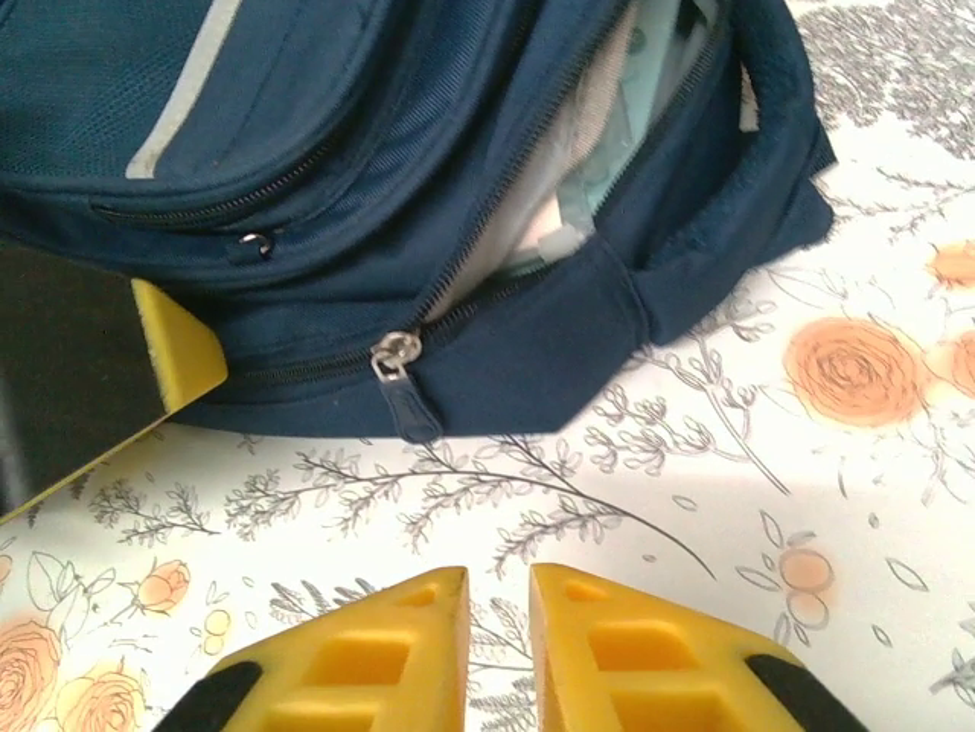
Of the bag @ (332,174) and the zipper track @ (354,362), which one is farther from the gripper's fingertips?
the bag
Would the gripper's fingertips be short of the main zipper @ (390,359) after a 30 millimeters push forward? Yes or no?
yes
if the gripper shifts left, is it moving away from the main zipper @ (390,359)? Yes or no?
no
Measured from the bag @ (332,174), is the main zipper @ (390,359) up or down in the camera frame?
down
